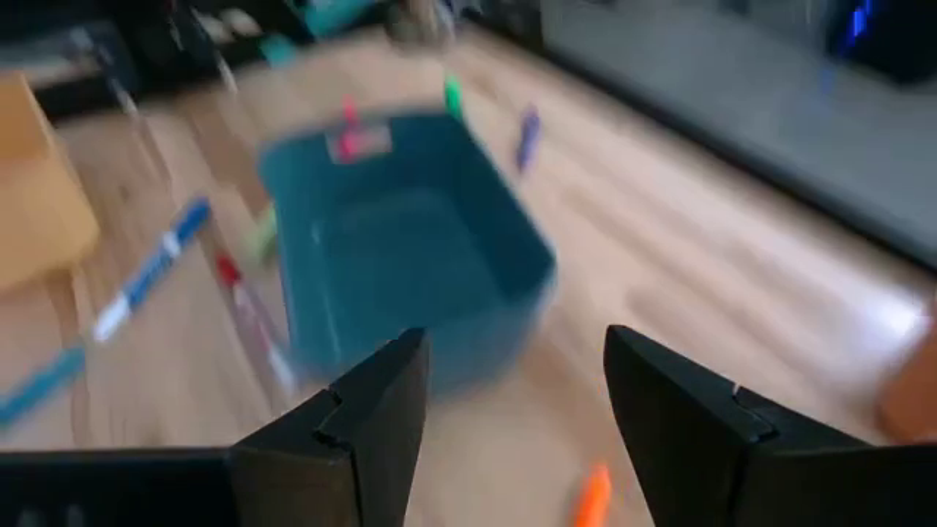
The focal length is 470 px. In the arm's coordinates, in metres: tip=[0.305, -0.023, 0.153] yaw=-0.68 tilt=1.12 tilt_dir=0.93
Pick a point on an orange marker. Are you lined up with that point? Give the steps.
Orange marker: at (596, 489)
Where the gripper would land if lowered straight down: below the picture
Offset right in the picture: about 0.037 m
Offset up in the picture: about 0.021 m
Picture right, in the arm's axes = (cos(yaw), sin(yaw)) = (cos(-0.68), sin(-0.68)) = (0.778, -0.629)
Picture up, in the arm's axes = (-sin(yaw), cos(yaw)) = (0.629, 0.778)
Move = offset right * picture right + offset up * picture up = 0.037 * (0.778, -0.629) + 0.021 * (0.629, 0.778) = (0.042, -0.007) m
New position = tip + move = (0.305, -0.023) + (0.042, -0.007) = (0.347, -0.030) m
Length of the move = sqrt(0.042^2 + (-0.007)^2) = 0.043 m
Lined up (within 0.02 m)? 0.043 >= 0.02, so no
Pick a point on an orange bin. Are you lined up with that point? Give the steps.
Orange bin: at (47, 217)
Where the gripper would land if lowered straight down: below the picture
Offset right in the picture: about -0.322 m
Offset up in the picture: about 0.185 m
Picture right, in the arm's axes = (cos(yaw), sin(yaw)) = (cos(-0.68), sin(-0.68)) = (0.778, -0.629)
Picture up, in the arm's axes = (-sin(yaw), cos(yaw)) = (0.629, 0.778)
Move = offset right * picture right + offset up * picture up = -0.322 * (0.778, -0.629) + 0.185 * (0.629, 0.778) = (-0.134, 0.346) m
New position = tip + move = (0.305, -0.023) + (-0.134, 0.346) = (0.171, 0.323) m
Length of the move = sqrt((-0.134)^2 + 0.346^2) = 0.371 m
Lined up (within 0.02 m)? 0.371 >= 0.02, so no
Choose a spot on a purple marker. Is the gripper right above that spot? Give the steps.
Purple marker: at (532, 119)
Where the gripper would land if lowered straight down: below the picture
Offset right in the picture: about 0.029 m
Offset up in the picture: about 0.370 m
Picture right, in the arm's axes = (cos(yaw), sin(yaw)) = (cos(-0.68), sin(-0.68)) = (0.778, -0.629)
Picture up, in the arm's axes = (-sin(yaw), cos(yaw)) = (0.629, 0.778)
Move = offset right * picture right + offset up * picture up = 0.029 * (0.778, -0.629) + 0.370 * (0.629, 0.778) = (0.255, 0.270) m
New position = tip + move = (0.305, -0.023) + (0.255, 0.270) = (0.560, 0.247) m
Length of the move = sqrt(0.255^2 + 0.270^2) = 0.371 m
Lined up (within 0.02 m)? 0.371 >= 0.02, so no
